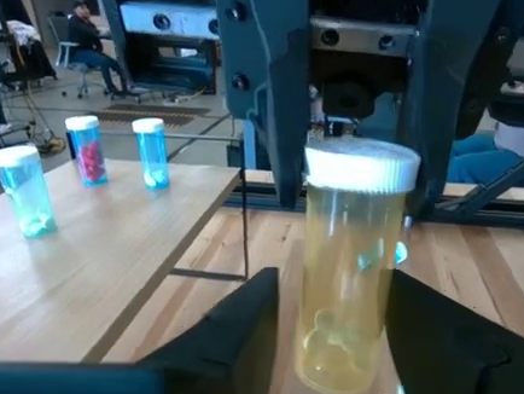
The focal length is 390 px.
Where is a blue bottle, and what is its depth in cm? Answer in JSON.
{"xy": [16, 161], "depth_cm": 26.4}
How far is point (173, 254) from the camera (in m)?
0.273
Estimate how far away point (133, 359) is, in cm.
36.8
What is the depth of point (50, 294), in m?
0.226
